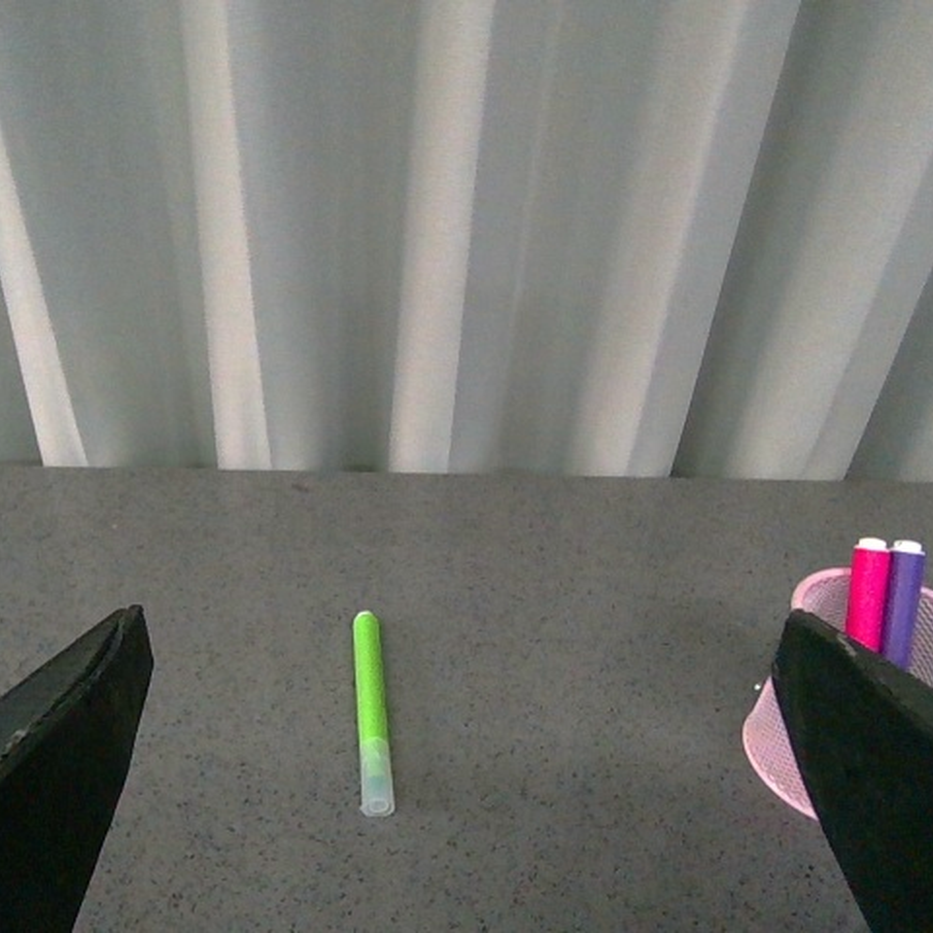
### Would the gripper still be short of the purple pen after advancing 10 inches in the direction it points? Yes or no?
No.

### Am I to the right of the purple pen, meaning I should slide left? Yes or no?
No.

